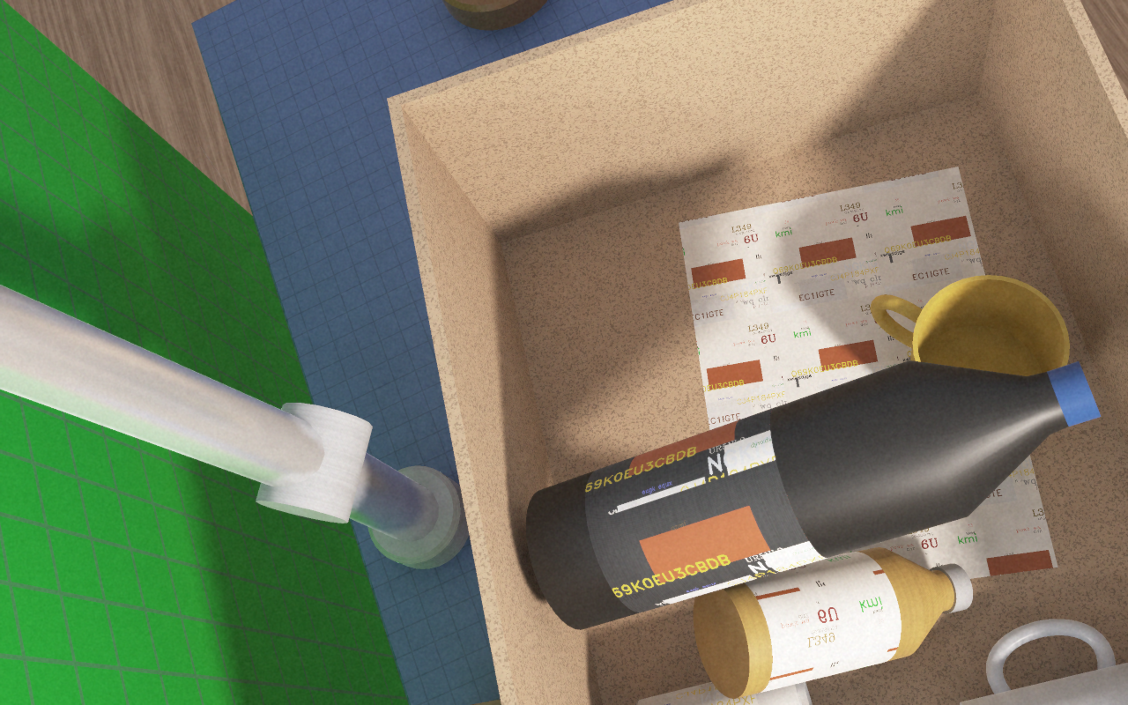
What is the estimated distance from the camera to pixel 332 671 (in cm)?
102.2

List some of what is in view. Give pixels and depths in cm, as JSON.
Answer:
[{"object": "bottle", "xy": [822, 619], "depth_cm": 66.9}]

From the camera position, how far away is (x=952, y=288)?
0.731 metres

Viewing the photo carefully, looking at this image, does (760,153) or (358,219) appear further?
(358,219)

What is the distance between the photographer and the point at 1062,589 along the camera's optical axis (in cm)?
74.4

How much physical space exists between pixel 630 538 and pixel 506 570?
72 millimetres

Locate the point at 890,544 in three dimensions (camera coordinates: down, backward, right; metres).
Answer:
(0.130, -0.778, 0.221)

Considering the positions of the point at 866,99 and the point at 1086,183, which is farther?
the point at 866,99

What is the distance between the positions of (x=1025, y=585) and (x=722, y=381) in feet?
0.803

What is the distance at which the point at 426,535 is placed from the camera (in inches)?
32.52

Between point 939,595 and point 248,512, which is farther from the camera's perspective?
point 248,512

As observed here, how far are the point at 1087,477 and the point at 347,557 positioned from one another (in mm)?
722

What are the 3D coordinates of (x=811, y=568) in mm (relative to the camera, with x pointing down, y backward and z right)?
(131, -694, 149)

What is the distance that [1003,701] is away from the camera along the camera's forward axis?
0.680 meters

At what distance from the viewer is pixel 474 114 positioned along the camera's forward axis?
750 millimetres

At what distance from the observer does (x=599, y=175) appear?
85.8 centimetres

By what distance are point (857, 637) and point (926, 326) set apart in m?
0.215

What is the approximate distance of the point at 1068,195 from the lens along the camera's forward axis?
2.393 ft
